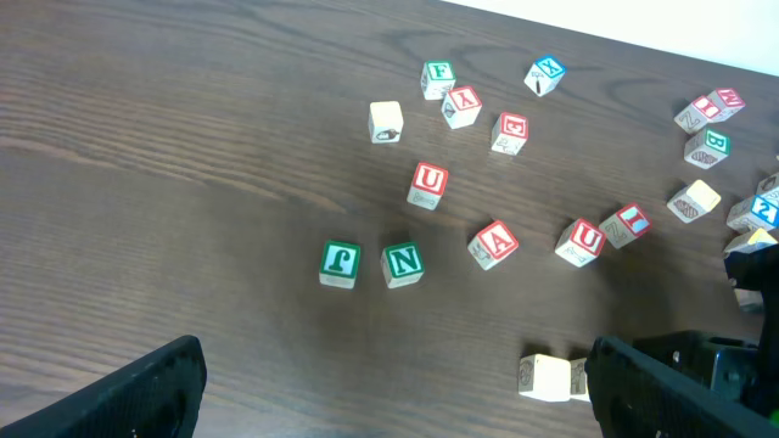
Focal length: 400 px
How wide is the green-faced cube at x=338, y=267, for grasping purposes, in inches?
1.1 in
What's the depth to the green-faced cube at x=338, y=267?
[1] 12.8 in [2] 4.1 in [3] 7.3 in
1
